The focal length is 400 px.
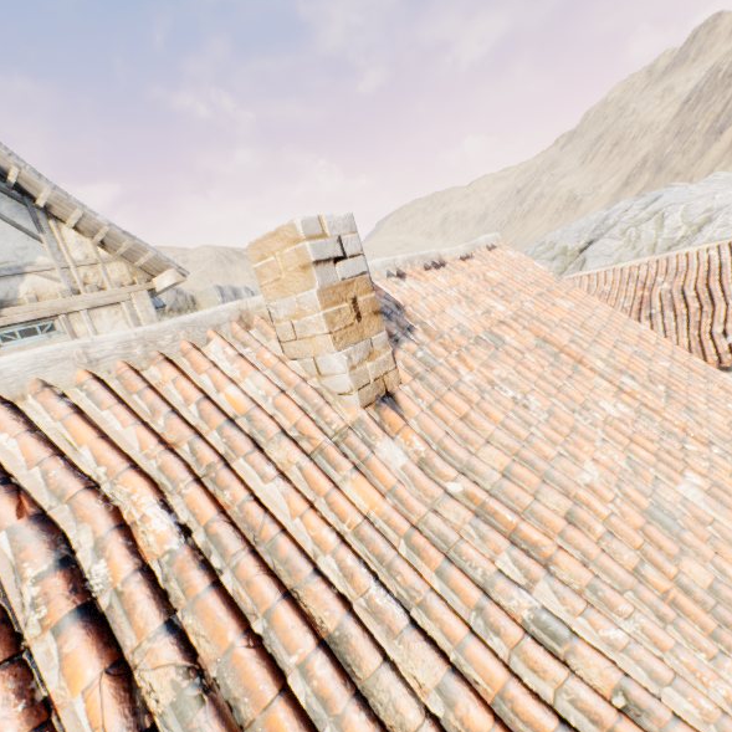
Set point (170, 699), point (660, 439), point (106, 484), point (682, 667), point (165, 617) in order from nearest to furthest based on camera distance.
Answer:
point (170, 699) → point (165, 617) → point (106, 484) → point (682, 667) → point (660, 439)

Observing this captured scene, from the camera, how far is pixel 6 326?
6160 mm

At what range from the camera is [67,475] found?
166 centimetres

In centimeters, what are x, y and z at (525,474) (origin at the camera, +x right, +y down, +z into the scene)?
(103, 70, 254)

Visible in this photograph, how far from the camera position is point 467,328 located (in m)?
3.75

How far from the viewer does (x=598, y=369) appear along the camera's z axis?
4027 mm

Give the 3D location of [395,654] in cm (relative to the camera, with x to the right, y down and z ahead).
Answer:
(12, 117, 160)

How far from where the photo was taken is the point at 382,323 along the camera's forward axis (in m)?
2.77

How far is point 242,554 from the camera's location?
64.3 inches

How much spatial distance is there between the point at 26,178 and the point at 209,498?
708 cm

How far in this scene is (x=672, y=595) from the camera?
2.19 metres

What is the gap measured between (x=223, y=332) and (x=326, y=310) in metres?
0.78

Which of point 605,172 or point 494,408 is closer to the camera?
point 494,408

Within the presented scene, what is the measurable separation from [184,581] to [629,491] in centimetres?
281

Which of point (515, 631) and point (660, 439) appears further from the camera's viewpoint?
point (660, 439)

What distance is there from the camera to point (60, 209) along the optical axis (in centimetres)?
662

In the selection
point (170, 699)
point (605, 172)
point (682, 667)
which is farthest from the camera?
point (605, 172)

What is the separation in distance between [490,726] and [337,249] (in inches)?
94.7

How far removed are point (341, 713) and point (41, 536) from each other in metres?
1.25

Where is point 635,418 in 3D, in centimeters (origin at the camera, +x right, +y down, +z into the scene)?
(248, 48, 359)

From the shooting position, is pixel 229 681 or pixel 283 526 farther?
pixel 283 526

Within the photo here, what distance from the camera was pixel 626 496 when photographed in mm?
2726

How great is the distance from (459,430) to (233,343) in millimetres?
1625
